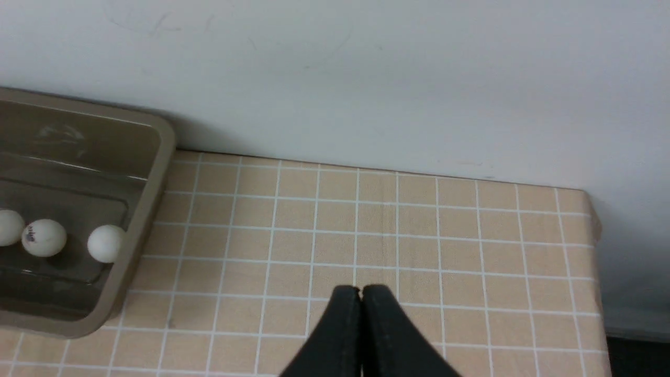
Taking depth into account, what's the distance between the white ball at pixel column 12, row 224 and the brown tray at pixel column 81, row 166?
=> 9.9cm
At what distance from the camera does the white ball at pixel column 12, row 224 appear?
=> 49.4cm
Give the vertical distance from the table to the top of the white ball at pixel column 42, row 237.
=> 3.5cm
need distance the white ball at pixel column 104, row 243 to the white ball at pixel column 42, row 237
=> 6.9cm
